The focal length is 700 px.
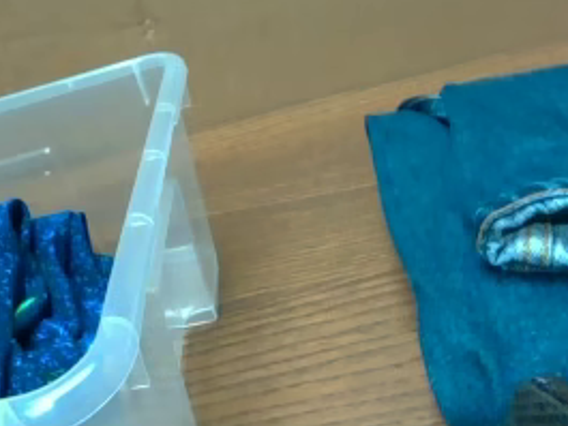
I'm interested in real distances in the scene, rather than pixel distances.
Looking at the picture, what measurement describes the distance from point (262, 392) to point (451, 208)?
0.129 metres

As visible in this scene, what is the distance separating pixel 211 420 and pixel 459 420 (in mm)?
118

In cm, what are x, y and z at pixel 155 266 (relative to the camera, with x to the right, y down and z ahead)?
(-4.5, 1.8, 23.8)

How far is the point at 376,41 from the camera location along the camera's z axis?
615 mm

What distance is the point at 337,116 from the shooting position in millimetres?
590

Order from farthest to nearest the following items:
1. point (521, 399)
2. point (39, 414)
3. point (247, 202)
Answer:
1. point (247, 202)
2. point (39, 414)
3. point (521, 399)

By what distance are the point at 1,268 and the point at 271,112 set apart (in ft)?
1.047

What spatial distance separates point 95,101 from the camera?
41.2 cm

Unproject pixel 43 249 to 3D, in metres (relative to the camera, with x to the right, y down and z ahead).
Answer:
(-0.144, 0.022, 0.404)

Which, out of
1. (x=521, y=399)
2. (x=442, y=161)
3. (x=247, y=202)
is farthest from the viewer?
(x=247, y=202)

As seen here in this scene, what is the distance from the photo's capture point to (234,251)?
46.1cm

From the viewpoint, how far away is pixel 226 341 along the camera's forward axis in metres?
0.389

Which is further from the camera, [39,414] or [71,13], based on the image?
[71,13]

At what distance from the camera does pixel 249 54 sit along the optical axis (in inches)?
24.15

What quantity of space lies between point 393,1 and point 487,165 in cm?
28.8

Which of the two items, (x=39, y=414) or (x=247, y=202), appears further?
(x=247, y=202)

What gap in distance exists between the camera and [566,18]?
0.615 m

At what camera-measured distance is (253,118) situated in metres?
0.630

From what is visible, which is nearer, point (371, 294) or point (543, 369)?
point (543, 369)

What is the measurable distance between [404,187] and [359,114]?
0.706ft

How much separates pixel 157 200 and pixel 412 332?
0.162 metres

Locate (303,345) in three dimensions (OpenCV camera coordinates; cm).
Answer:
(0.8, 6.8, 37.3)

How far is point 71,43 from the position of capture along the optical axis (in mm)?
597
